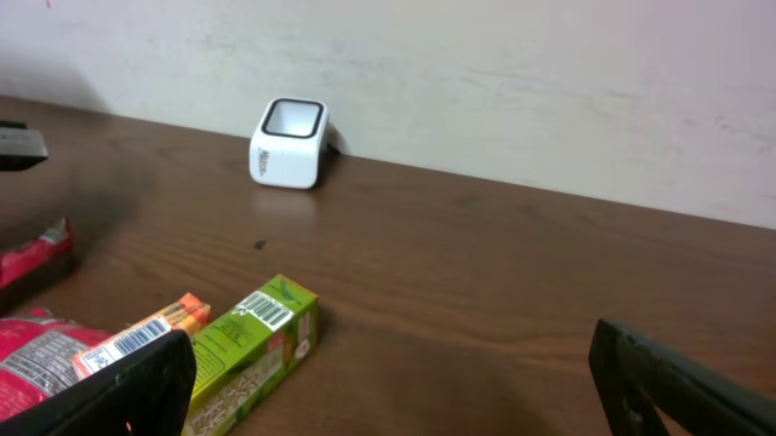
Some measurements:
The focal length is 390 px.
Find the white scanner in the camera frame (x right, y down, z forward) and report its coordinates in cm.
(-11.7, -9.7, 48.4)
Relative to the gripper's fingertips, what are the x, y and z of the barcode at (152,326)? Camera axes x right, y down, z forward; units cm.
(-13.7, 3.0, 13.5)
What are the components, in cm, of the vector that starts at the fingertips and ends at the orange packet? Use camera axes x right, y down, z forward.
(-12.3, 2.6, 14.6)
